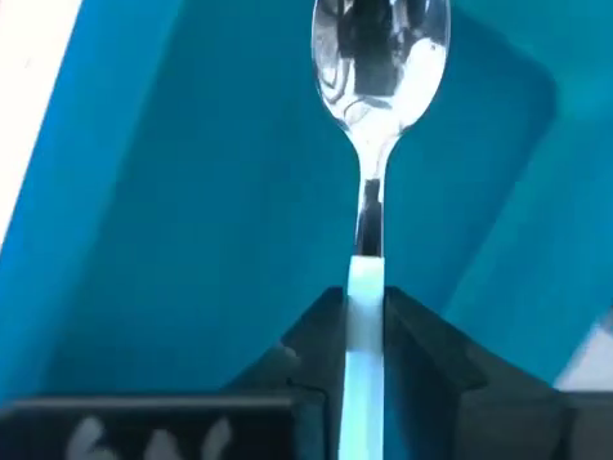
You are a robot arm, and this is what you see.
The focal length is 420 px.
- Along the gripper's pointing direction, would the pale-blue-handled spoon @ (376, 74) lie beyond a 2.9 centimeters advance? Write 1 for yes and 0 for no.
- 0
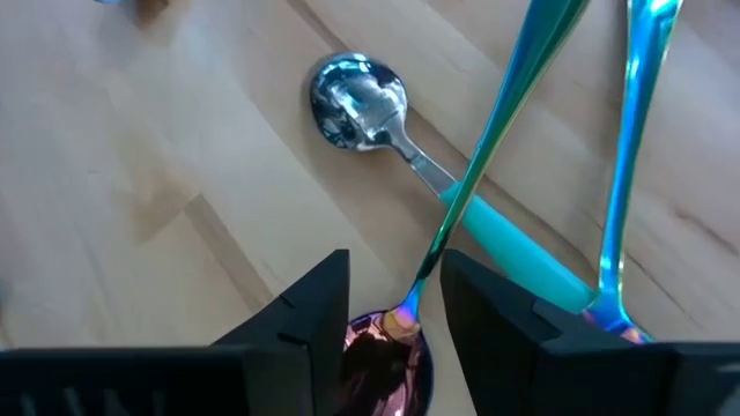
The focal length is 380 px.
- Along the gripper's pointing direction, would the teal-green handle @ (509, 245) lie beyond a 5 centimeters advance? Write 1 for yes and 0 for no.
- 0
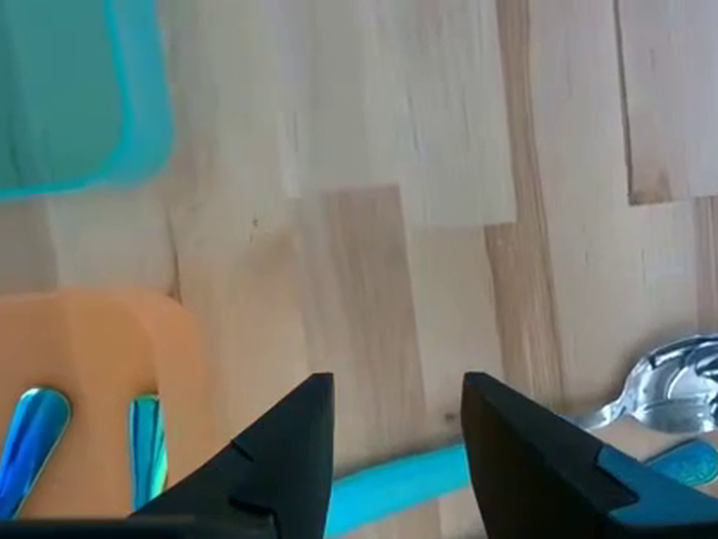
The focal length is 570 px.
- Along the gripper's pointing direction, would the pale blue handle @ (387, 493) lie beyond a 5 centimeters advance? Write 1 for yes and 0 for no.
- 1
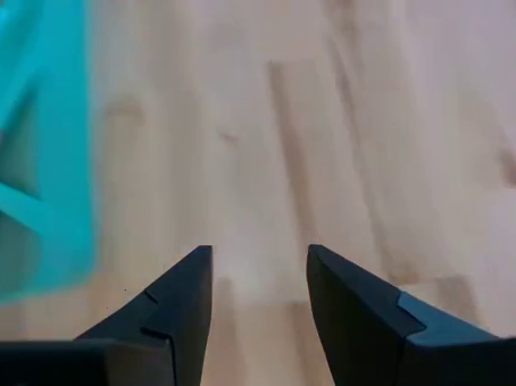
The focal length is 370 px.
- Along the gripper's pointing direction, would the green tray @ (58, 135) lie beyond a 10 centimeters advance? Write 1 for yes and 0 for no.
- 1
